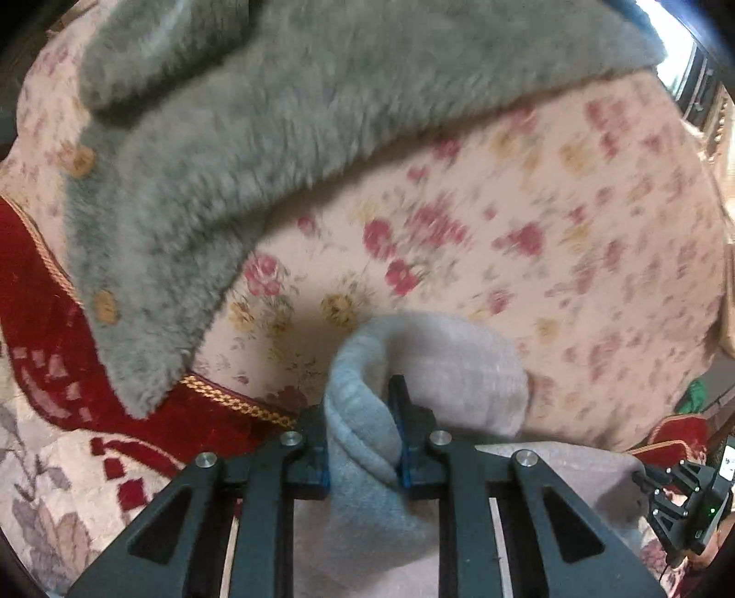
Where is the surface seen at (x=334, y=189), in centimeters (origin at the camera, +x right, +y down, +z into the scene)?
(-1.9, -7.7, 16.8)

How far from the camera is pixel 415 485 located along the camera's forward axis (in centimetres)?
6.5

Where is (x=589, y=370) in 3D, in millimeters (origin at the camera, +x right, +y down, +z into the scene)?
(239, 64, 227)

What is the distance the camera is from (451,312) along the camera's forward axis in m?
0.193

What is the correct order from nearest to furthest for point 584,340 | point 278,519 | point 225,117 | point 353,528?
point 278,519
point 353,528
point 225,117
point 584,340

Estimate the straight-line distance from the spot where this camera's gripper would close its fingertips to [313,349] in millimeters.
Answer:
69

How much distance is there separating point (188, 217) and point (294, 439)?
0.112 metres

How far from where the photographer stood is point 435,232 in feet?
0.589

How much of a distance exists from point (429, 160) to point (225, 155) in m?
0.125

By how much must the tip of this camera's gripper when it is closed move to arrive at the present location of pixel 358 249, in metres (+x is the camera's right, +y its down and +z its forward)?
(-0.004, -0.074, 0.048)

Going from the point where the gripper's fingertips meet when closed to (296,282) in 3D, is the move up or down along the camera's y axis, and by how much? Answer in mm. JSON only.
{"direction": "up", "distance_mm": 53}

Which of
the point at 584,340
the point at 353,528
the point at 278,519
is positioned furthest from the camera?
the point at 584,340

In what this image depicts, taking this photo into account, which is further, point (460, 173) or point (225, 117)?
point (460, 173)

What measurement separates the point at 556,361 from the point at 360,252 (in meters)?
0.201

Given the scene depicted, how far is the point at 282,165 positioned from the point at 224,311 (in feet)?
0.345

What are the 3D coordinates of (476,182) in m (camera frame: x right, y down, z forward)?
(0.076, -0.086, 0.168)

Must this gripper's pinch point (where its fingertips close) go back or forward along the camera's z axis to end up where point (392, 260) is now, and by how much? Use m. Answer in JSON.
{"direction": "forward", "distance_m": 0.052}

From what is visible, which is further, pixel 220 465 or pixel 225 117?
pixel 225 117

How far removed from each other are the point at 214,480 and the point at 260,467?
0.014 m

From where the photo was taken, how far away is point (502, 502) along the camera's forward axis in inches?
2.50

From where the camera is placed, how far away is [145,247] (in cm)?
11.6

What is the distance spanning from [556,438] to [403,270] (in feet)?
0.894

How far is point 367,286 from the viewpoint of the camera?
0.603 feet

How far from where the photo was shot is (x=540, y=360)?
0.212 metres

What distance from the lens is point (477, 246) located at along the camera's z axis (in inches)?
7.18

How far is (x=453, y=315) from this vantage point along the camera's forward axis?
193 millimetres
